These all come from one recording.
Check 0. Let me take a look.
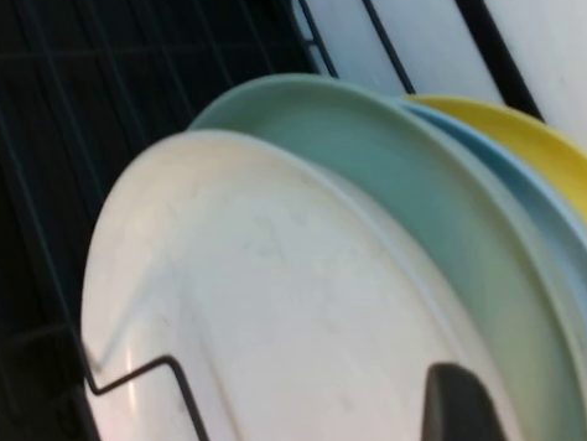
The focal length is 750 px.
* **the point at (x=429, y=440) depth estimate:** 94 millimeters
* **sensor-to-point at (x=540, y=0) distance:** 284 millimeters
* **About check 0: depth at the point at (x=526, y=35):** 291 millimeters
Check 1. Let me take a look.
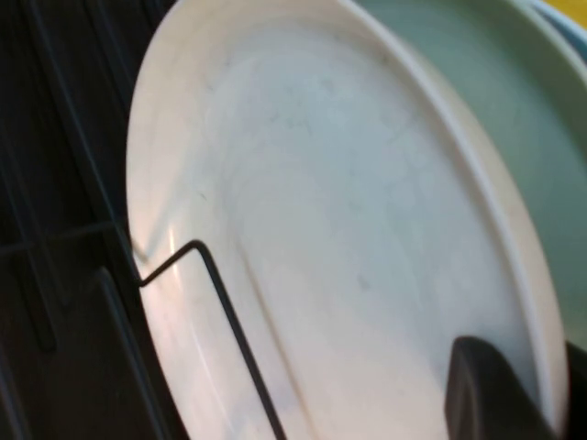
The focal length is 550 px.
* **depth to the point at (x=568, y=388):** 99 millimeters
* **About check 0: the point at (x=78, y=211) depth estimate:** 326 millimeters
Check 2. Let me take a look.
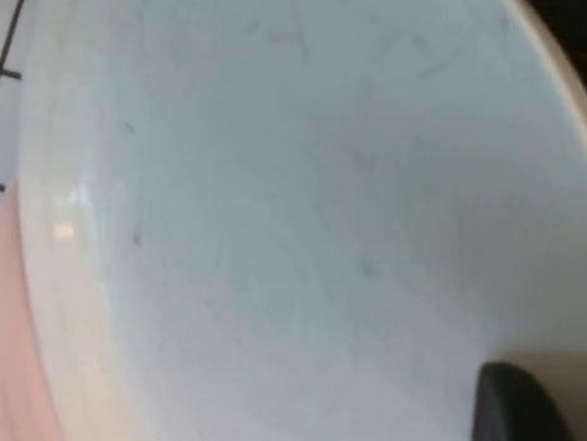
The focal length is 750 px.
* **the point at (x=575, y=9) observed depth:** 235 millimeters
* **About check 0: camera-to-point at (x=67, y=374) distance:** 300 millimeters
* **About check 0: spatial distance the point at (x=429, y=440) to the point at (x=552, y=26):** 226 millimeters
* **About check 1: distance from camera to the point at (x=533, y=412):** 85 millimeters
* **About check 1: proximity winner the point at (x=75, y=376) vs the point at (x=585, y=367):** The point at (x=585, y=367)
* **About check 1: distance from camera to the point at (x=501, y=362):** 101 millimeters
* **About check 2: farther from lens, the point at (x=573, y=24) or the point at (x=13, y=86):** The point at (x=13, y=86)
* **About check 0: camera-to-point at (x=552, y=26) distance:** 282 millimeters
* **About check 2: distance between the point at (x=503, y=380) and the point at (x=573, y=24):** 163 millimeters
